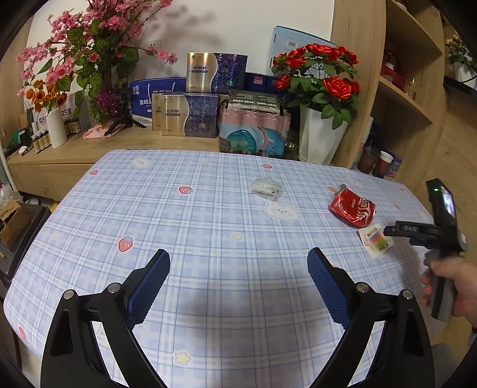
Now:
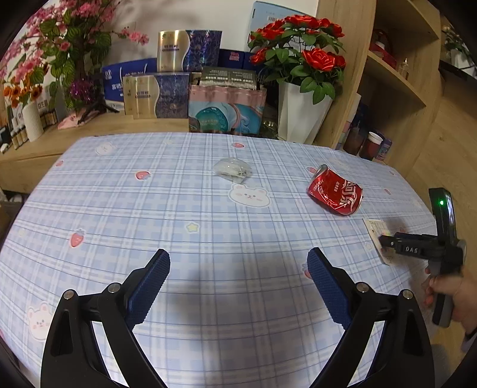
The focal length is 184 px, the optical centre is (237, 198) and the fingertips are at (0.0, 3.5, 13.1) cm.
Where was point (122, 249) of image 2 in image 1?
[175, 254]
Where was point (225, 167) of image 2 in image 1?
[261, 187]
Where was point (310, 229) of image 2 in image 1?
[333, 239]
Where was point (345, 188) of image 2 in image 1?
[361, 204]
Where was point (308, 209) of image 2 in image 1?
[330, 222]
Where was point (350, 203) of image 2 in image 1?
[365, 217]
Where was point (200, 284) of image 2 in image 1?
[249, 283]
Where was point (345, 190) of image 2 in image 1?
[361, 206]
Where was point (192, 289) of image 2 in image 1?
[242, 287]
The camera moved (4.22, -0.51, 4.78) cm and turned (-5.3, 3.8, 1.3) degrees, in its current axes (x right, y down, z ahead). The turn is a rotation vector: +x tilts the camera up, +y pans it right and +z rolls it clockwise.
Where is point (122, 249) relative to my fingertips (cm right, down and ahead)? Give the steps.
Same point in image 1: (175, 254)
Lens distortion: too large to triangulate
Depth by eye ≈ 18.9 cm
Right of the camera ≈ -14.1 cm
Down from the camera ≈ 6.2 cm
Offset = (right, down, depth) − fingertips = (-14.1, 6.2, 18.9) − (0.0, 3.5, 13.1) = (-14.1, 2.7, 5.8) cm
Between the fingers? no
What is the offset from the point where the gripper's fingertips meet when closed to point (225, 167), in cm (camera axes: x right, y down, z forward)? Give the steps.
Same point in image 1: (261, 187)
Lens distortion: small
Corrected for the turn = (261, 187) rotated by (5.3, -3.8, -1.3) degrees = (248, 169)
Shift in x = 248 − 225 = 23 px
Pixels from centre = 248 − 237 = 11 px
Depth = (focal length × move right − pixels from centre × move ahead) / shift = (184 × 4.22 − 11 × 4.78) / 23 = (776.48 − 52.58) / 23 = 723.9 / 23 = 31.5 cm
Right of the camera = (x − centre x) × depth / focal length = (225 − 237) × 31.5 / 184 = -2.1 cm
Down from the camera = (y − centre y) × depth / focal length = (167 − 198) × 31.5 / 184 = -5.3 cm
Offset = (right, down, depth) − fingertips = (-2.1, -5.3, 31.5) − (0.0, 3.5, 13.1) = (-2.1, -8.8, 18.4) cm
Between the fingers? no
